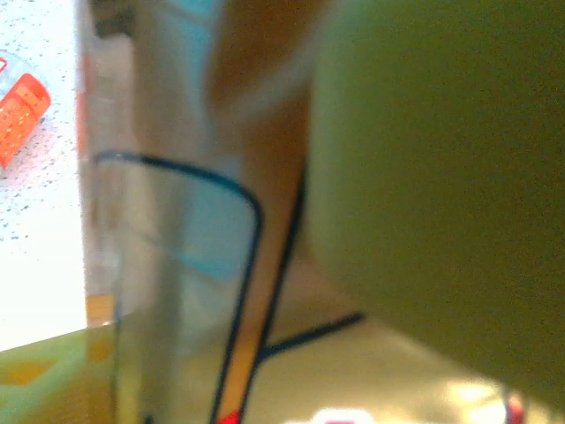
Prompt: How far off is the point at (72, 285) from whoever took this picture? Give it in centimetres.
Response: That's 28.5 cm.

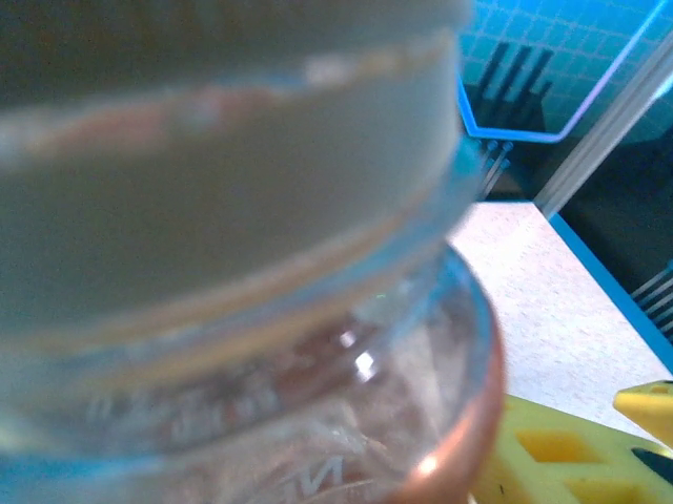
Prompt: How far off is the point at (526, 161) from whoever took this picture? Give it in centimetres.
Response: That's 79.2 cm.

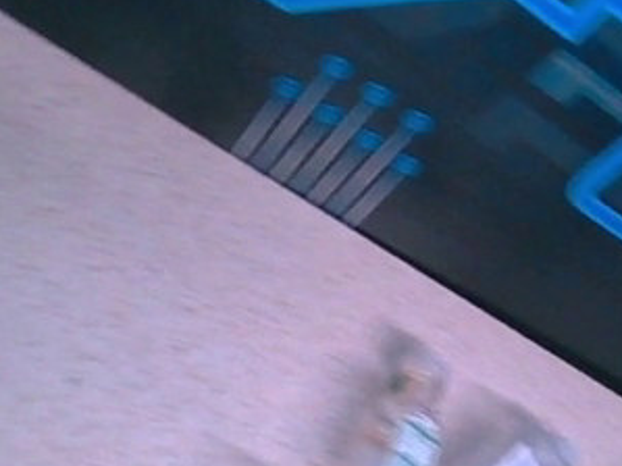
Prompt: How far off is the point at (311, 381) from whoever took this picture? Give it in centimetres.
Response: That's 59.2 cm.

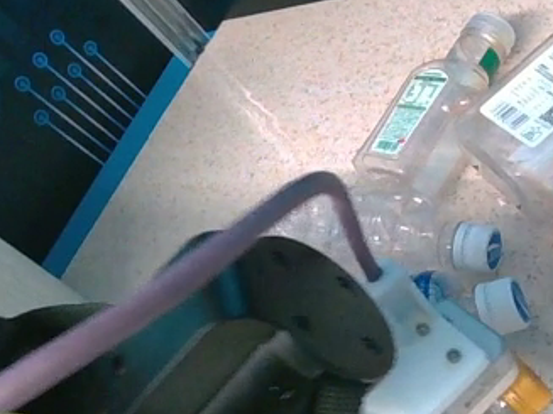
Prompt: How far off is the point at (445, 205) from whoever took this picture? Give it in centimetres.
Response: That's 46.5 cm.

